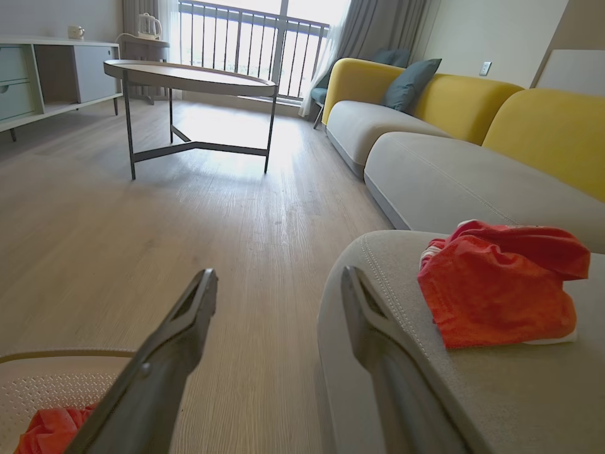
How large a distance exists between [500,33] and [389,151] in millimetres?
1636

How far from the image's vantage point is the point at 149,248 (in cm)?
95.3

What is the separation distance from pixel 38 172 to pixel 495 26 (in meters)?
3.046

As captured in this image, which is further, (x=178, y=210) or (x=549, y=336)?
(x=178, y=210)

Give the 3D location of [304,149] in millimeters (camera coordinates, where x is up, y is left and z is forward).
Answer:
(575, -9, 2320)

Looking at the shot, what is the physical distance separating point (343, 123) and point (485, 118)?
2.864ft

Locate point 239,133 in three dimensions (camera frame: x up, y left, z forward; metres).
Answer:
(0.732, 0.503, 2.406)

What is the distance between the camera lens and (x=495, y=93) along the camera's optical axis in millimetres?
1772

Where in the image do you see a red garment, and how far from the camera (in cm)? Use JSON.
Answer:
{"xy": [497, 291], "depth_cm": 29.9}

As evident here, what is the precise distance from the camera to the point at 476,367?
30.4cm

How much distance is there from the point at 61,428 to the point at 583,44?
2861mm

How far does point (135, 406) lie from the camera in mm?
60

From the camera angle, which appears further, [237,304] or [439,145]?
[439,145]

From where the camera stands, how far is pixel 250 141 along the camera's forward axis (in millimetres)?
2281

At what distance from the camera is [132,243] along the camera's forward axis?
0.960m

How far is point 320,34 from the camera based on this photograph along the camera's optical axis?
139.21 inches

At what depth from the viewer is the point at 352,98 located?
9.217ft

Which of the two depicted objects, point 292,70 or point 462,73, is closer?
point 462,73
